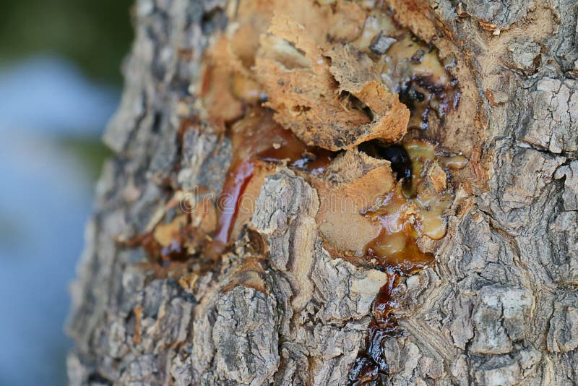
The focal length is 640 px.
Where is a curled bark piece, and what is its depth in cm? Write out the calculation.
Location: (322, 91)
Edges: (261, 46), (396, 139)
Apparent span = √((396 − 261)² + (139 − 46)²) = 164 px
Actual span ≈ 4.0 cm
Depth = focal length × actual span ÷ apparent span = 640 × 4.0 ÷ 164 = 15.6 cm
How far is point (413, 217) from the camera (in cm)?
14.9
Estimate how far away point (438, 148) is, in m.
0.15
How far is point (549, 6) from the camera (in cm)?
14.3
